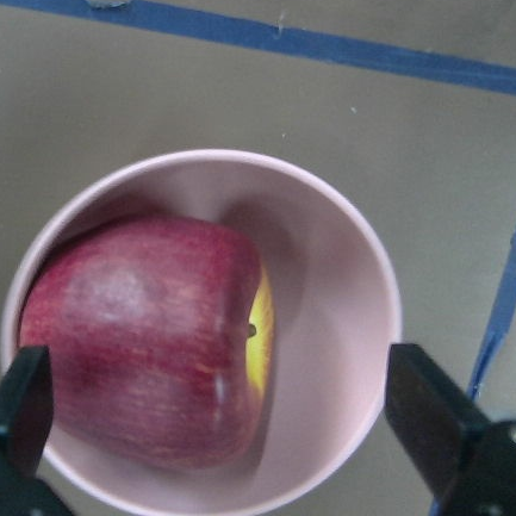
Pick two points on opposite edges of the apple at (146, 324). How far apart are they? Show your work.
Actual size: about 7.7 cm
Endpoints: (129, 456), (162, 214)
Size in pixels = sqrt((162 - 129)^2 + (456 - 214)^2) = 244 px
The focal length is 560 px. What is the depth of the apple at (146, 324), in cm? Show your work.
Depth = focal length * actual size / size in pixels = 560 * 7.7 / 244 = 17.7 cm
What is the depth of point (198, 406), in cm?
16.4
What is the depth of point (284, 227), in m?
0.211
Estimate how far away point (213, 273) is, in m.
0.169
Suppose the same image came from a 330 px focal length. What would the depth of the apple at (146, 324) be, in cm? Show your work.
Depth = focal length * actual size / size in pixels = 330 * 7.7 / 244 = 10.4 cm
